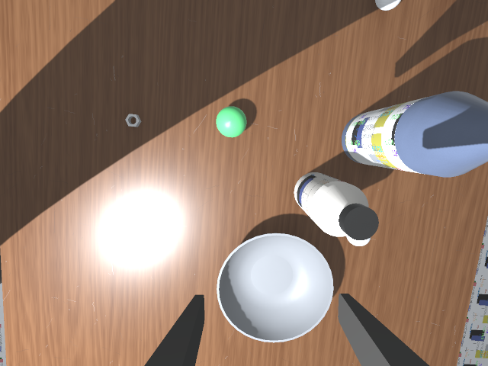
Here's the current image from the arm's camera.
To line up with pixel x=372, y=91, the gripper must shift right.
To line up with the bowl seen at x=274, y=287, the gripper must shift right.
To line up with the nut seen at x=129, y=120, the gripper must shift left.
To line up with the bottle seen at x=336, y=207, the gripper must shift right.
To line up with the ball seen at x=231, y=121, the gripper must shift left.
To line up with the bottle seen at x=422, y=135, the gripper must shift right.
